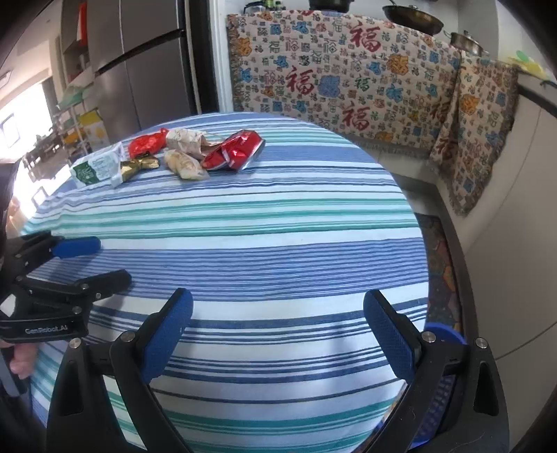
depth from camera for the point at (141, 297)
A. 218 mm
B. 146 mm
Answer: B.
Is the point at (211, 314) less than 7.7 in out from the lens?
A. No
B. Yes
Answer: B.
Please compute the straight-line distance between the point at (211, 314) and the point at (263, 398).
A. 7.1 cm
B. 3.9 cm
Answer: A.
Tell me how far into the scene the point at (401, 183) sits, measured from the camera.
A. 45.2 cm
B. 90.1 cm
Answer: B.
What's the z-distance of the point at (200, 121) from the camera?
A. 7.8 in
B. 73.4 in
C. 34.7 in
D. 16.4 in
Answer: D.
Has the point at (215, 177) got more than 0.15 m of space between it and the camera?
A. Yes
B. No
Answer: A.
